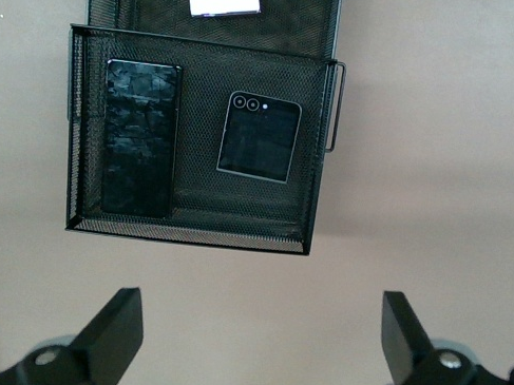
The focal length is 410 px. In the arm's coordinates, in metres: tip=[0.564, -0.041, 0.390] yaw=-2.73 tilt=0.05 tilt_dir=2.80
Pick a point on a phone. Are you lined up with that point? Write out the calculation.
Phone: at (144, 90)
Going straight down, the gripper lands at: (270, 174)
Gap right in the picture ≈ -0.123 m
Gap up in the picture ≈ 0.085 m
Picture right, in the arm's axes = (cos(yaw), sin(yaw)) = (cos(-2.73), sin(-2.73)) = (-0.916, -0.400)
Picture up, in the arm's axes = (-sin(yaw), cos(yaw)) = (0.400, -0.916)
Move = gap right × picture right + gap up × picture up = -0.123 × (-0.916, -0.400) + 0.085 × (0.400, -0.916) = (0.147, -0.029) m
New position = tip + move = (0.564, -0.041) + (0.147, -0.029) = (0.711, -0.070) m
Distance to move = √(0.147² + (-0.029)²) = 0.150 m
Lined up (within 0.02 m)? 0.150 ≥ 0.02, so no
